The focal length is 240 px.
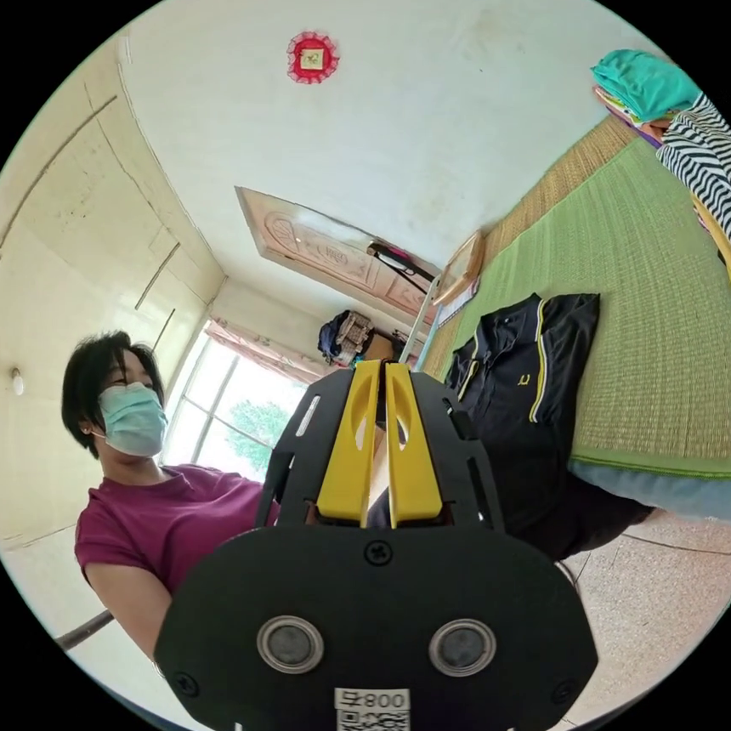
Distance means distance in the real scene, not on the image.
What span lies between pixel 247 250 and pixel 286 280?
0.577 meters

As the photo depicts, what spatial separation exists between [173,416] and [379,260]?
12.426ft

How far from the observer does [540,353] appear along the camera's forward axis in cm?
41.4

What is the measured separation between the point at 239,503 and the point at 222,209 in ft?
7.938

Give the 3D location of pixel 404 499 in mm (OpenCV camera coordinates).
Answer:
(11, 38, 60)

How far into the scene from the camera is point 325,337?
8.739 ft

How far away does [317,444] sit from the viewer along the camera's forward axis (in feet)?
0.247

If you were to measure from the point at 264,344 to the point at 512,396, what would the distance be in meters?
3.163

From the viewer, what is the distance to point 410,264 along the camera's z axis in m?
1.524

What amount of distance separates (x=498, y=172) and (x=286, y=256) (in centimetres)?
212.9

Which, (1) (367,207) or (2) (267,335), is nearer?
(1) (367,207)

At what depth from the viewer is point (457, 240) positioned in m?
1.195

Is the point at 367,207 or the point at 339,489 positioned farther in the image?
the point at 367,207

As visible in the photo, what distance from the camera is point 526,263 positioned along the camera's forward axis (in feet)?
1.941

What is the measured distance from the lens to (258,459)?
10.607 ft

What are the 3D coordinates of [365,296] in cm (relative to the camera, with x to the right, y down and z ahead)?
(-0.1, -71.1, 237.8)

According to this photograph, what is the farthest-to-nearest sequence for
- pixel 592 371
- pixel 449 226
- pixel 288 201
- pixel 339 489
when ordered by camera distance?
pixel 288 201 > pixel 449 226 > pixel 592 371 > pixel 339 489

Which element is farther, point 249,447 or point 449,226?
point 249,447

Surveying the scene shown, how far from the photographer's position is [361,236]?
1550 millimetres

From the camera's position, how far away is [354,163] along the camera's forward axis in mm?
975

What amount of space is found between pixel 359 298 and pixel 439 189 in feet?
4.934

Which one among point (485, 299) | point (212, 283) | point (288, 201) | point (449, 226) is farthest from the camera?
point (212, 283)

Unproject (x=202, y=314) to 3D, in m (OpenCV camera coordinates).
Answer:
(-2.410, -0.755, 3.003)
